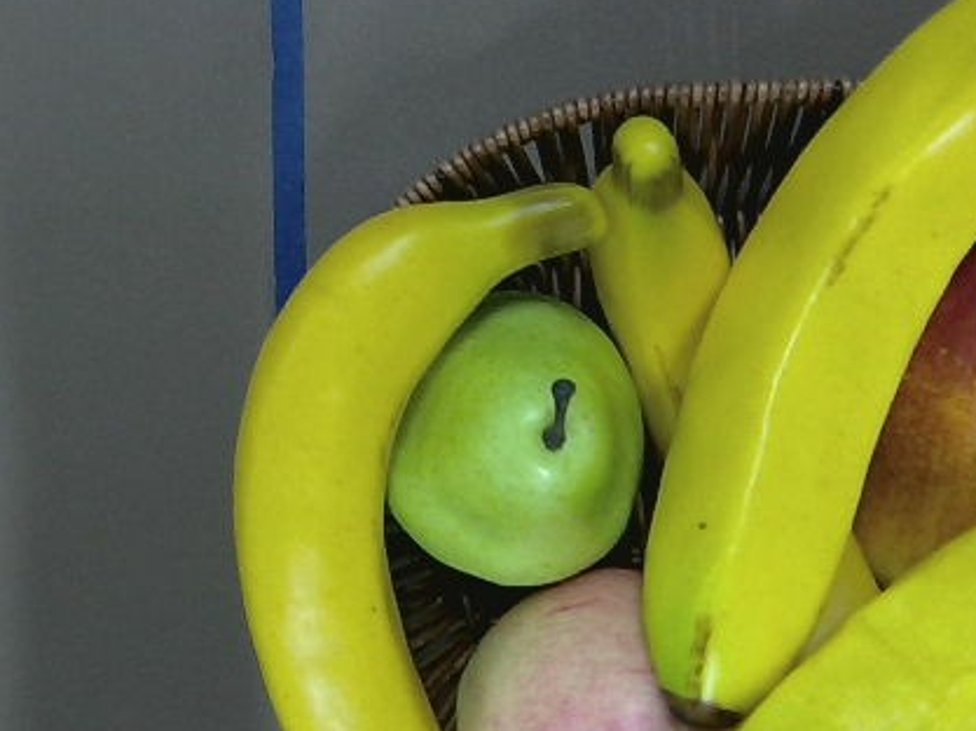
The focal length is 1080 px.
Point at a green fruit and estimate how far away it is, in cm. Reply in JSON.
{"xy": [516, 458], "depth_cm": 25.7}
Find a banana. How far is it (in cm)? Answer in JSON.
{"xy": [843, 265], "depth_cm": 24.6}
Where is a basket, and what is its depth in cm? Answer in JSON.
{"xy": [740, 130], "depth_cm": 28.6}
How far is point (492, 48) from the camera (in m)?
0.326
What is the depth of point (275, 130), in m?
0.334
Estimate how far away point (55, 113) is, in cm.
34.2
